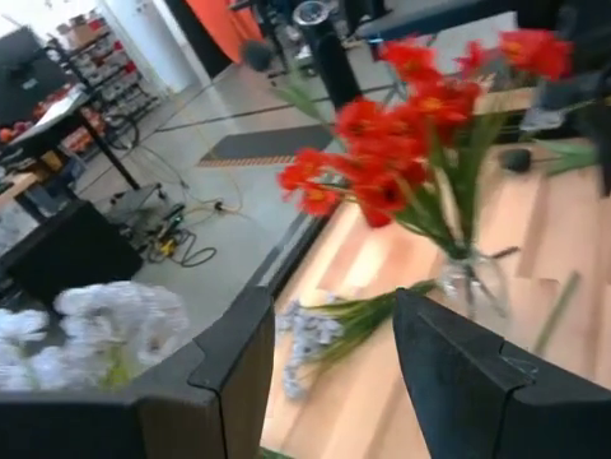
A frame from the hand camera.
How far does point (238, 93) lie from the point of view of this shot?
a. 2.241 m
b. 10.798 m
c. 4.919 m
c
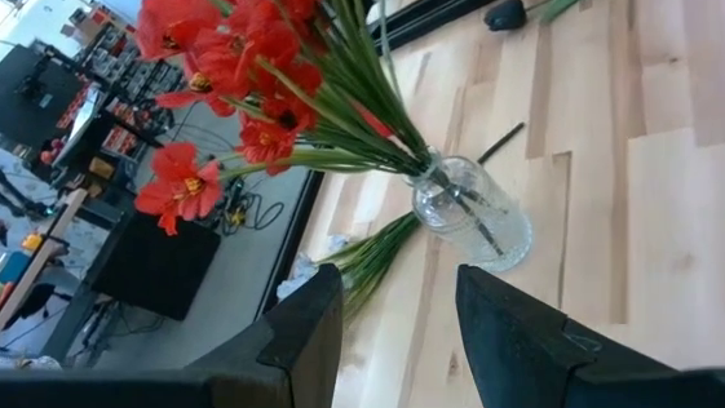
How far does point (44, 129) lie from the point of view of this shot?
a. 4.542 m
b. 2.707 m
b
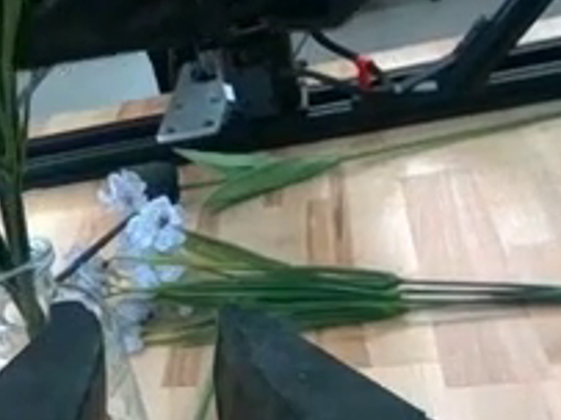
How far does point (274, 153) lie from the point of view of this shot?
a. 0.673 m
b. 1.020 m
a
